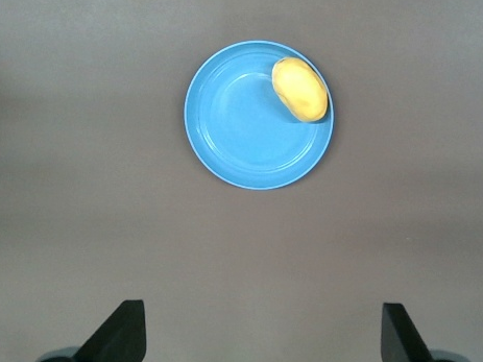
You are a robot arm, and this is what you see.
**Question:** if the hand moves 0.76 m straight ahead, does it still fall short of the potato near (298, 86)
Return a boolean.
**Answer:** False

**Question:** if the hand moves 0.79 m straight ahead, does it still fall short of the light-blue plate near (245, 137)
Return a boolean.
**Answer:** False

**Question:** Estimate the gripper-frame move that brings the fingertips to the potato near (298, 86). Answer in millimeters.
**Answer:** right: 20; up: 118; forward: 348

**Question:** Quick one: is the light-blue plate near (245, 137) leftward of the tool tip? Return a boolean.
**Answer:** True

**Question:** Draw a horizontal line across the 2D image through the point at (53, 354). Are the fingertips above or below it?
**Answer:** Above

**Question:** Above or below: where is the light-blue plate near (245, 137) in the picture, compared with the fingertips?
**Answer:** Above

